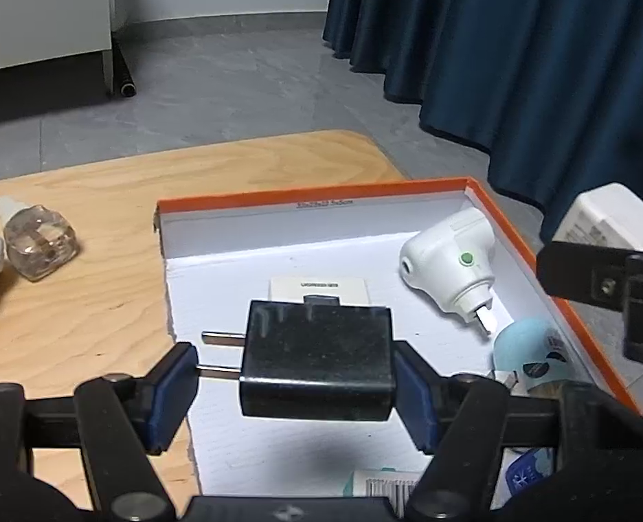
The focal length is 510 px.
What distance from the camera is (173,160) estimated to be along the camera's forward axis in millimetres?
418

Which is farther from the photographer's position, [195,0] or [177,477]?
[195,0]

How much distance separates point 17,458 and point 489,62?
48.87 inches

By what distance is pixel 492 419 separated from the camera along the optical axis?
8.6cm

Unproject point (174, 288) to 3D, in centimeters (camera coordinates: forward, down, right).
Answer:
(31.7, 1.8, -9.2)

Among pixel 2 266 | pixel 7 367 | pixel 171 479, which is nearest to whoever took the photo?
pixel 171 479

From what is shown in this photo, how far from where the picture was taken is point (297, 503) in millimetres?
62

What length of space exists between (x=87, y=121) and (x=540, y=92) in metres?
1.038

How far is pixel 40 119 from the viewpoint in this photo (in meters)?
1.103

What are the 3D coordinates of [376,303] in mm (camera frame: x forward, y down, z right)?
(331, 27, 36)

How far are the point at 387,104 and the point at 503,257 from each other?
112.3 centimetres

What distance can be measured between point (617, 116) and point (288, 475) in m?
0.881

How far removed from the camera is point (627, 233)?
6.09 inches

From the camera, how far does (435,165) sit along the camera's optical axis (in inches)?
46.75

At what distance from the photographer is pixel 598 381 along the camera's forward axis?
0.867 feet

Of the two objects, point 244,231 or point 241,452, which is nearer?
point 241,452

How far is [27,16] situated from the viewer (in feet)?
2.828
